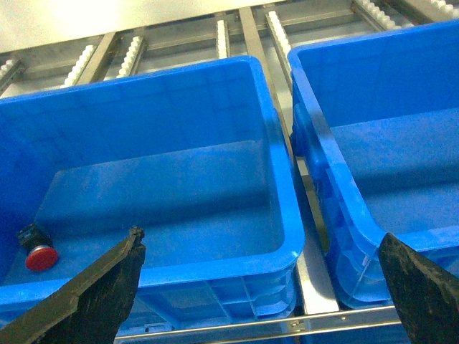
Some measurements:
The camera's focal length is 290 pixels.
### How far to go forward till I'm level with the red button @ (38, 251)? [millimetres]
225 mm

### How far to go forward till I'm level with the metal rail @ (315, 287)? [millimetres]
156 mm

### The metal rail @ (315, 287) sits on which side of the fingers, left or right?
right

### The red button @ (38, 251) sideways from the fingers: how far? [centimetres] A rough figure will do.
30 cm to the left

